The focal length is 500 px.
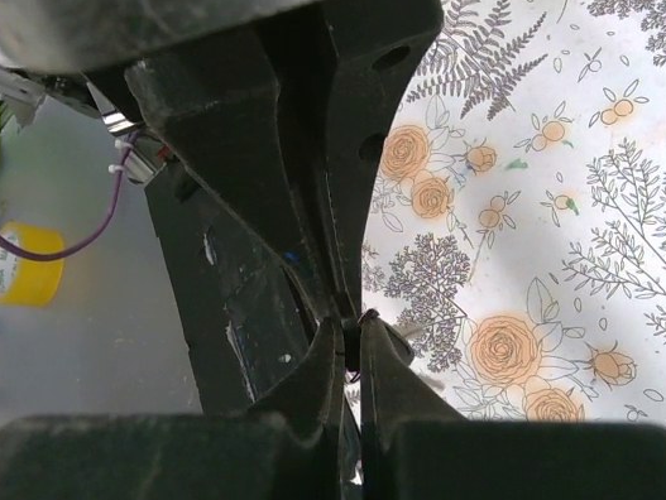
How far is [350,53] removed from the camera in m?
0.085

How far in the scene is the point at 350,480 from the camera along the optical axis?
0.090 meters

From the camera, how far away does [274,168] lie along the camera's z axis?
10.8 cm

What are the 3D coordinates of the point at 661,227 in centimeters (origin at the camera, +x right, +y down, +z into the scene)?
(16.3, -1.1, 23.6)

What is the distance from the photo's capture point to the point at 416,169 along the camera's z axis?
32.8cm

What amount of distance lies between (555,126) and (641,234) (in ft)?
0.256

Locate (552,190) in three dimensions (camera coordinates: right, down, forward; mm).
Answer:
(123, -34, 272)

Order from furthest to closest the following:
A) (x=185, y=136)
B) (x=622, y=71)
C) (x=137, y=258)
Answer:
(x=137, y=258) → (x=622, y=71) → (x=185, y=136)

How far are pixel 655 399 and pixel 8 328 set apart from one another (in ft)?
2.325

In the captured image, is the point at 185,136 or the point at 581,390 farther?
the point at 581,390

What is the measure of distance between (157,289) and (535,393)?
1.147ft

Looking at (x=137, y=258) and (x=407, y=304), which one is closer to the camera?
(x=407, y=304)

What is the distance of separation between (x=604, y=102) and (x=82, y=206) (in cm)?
54.6

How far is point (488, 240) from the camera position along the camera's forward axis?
28.8cm

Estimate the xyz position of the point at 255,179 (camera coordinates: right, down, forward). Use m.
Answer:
(-0.017, -0.015, 0.109)

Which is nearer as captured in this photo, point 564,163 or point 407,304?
point 564,163

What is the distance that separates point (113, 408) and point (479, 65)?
0.438 m

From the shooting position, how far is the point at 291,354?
36.3cm

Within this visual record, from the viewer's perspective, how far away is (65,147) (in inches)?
25.56

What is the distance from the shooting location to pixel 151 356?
45.9 cm

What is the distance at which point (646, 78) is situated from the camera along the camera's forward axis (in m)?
0.254

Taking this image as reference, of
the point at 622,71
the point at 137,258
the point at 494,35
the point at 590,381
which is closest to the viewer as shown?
the point at 590,381

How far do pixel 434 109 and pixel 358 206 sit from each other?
0.709 feet
